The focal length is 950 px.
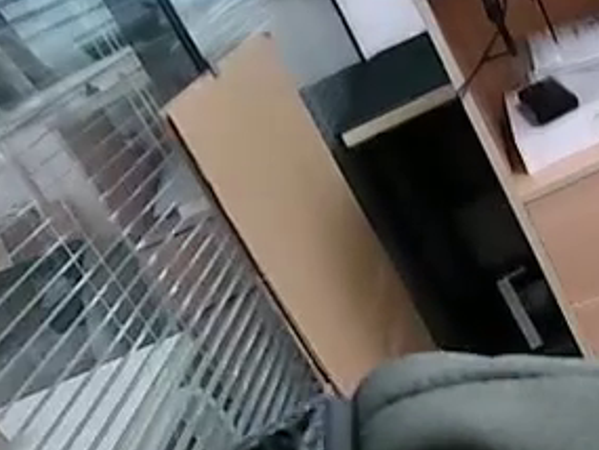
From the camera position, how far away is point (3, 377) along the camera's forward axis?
91.8cm

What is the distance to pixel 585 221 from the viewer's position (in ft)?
4.635

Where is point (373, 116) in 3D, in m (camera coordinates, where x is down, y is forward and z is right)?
(-0.212, 1.869, 0.144)

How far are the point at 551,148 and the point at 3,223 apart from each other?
85.9 cm

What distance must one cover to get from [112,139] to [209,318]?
25.9cm

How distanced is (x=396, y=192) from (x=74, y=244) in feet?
3.417

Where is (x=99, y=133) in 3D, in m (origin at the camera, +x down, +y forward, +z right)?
(-0.113, 1.218, -0.246)

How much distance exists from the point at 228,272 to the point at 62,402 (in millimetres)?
434

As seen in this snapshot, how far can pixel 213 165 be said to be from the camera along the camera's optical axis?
1369 mm

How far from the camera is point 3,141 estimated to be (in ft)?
3.453

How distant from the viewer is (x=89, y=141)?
119.1 centimetres

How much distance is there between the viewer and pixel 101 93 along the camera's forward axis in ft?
4.132

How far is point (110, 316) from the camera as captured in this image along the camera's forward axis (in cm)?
108.9

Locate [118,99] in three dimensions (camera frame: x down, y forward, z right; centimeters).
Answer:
(-16.4, 129.0, -23.6)

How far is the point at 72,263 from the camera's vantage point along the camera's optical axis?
1.070 m

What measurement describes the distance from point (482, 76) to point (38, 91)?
88.3 centimetres

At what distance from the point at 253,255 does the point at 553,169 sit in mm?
475

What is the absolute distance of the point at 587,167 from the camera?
1385 millimetres
